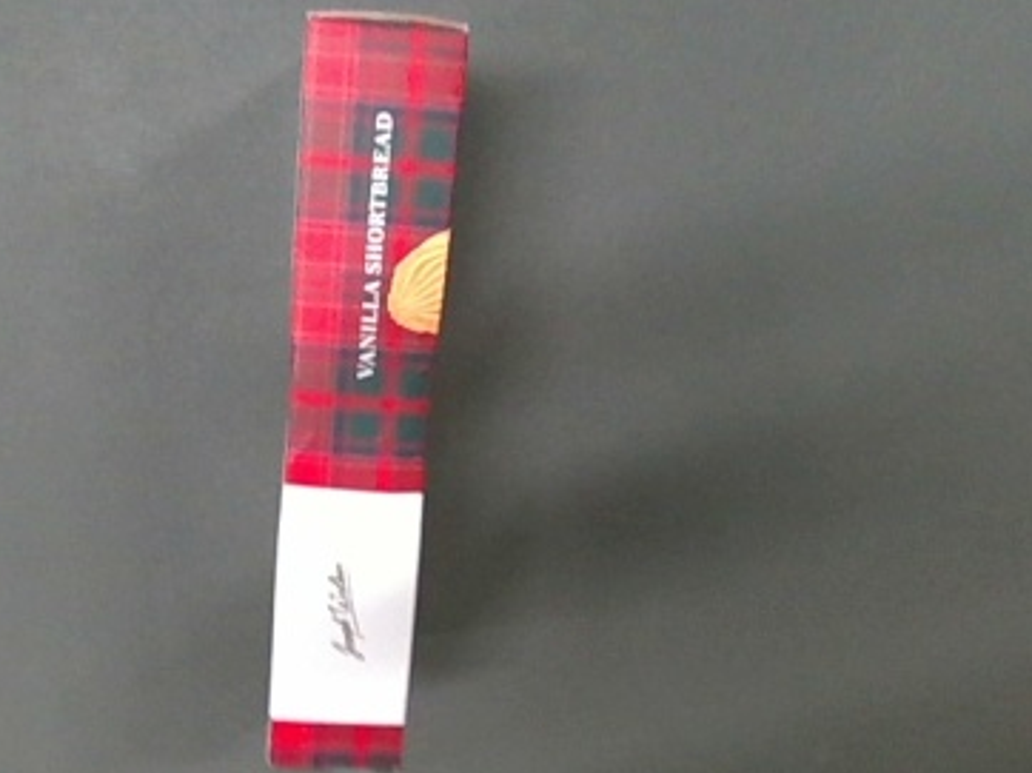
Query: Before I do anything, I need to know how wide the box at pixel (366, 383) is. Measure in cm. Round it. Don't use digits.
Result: Four centimetres.
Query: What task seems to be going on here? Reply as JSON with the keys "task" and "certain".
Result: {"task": "unclear; a packaged item is in view and nothing is being handled", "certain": false}
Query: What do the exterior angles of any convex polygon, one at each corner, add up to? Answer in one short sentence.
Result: They always add up to 360 degrees.
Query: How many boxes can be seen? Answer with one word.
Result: One
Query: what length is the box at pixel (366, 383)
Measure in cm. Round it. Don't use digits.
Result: Twenty-one centimetres.
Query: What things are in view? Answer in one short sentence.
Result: A narrow red plaid box with a white label lies on a plain dark grey surface.
